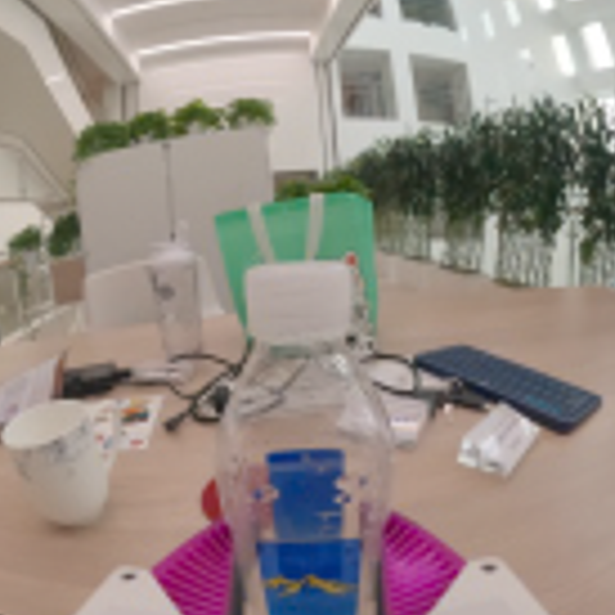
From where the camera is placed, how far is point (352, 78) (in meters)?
6.376

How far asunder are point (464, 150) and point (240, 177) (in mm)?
1943

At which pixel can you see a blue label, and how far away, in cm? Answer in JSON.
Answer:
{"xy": [307, 487], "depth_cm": 9.1}

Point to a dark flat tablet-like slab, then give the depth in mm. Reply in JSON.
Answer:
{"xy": [509, 388], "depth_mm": 446}

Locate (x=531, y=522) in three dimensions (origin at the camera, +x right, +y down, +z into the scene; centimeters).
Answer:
(17.7, 16.2, 23.3)

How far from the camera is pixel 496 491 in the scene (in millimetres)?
280

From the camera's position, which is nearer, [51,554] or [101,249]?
[51,554]

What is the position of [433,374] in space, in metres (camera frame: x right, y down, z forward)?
(0.178, 0.092, 0.531)

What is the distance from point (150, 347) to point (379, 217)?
4443 mm

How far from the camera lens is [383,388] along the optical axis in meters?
0.475

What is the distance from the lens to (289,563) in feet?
0.309

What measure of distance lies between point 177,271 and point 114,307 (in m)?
0.541

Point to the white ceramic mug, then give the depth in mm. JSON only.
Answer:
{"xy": [69, 460], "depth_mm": 243}

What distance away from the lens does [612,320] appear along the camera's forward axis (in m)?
0.755

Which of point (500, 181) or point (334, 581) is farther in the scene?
point (500, 181)

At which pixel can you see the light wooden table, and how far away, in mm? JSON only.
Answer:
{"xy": [487, 513], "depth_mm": 256}

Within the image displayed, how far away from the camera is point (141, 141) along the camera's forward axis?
271.3 centimetres

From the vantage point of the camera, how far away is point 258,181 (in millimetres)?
2856

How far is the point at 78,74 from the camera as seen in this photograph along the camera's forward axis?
5729 millimetres

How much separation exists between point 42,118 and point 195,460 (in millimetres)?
6953

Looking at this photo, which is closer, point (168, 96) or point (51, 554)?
point (51, 554)
